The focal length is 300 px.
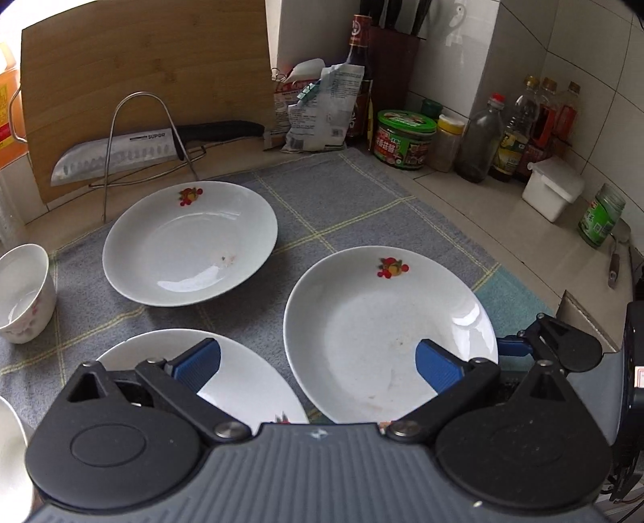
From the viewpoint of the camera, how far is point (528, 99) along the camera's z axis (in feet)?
1.314

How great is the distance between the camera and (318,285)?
26.0 cm

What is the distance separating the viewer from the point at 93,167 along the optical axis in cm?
27.8

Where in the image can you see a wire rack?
(133, 153)

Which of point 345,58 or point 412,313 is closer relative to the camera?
point 412,313

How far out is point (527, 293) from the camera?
31.6cm

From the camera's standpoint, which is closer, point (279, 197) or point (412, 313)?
point (412, 313)

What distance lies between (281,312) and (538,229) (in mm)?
473

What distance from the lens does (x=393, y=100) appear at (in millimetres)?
514

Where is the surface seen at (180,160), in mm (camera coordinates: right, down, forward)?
(-183, -147, 349)

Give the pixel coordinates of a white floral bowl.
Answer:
[24,298]

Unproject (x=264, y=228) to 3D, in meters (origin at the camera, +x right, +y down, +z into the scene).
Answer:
(-0.056, -0.044, 0.305)

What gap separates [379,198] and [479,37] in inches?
14.51

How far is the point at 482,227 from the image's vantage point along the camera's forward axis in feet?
1.310

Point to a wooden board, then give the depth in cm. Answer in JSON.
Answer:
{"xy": [141, 81], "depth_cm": 27.0}

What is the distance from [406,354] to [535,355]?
0.117 m

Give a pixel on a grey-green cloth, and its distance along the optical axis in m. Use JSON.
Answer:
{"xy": [362, 193], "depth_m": 0.409}

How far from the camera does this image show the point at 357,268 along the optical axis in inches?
11.16

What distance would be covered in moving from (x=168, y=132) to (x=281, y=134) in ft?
0.663

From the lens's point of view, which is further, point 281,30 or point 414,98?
point 414,98

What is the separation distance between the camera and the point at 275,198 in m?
0.380
